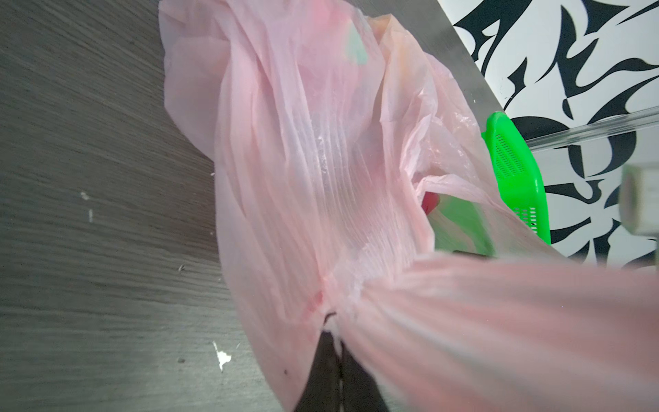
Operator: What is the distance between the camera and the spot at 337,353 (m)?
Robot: 0.073
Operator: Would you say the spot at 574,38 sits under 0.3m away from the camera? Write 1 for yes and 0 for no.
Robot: 0
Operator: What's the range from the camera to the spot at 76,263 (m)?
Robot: 0.129
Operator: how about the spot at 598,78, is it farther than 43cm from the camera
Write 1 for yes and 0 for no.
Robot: 1
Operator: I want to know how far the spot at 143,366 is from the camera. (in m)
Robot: 0.140
